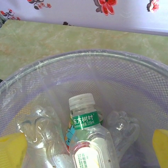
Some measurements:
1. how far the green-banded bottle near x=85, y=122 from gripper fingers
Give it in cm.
10.3 centimeters
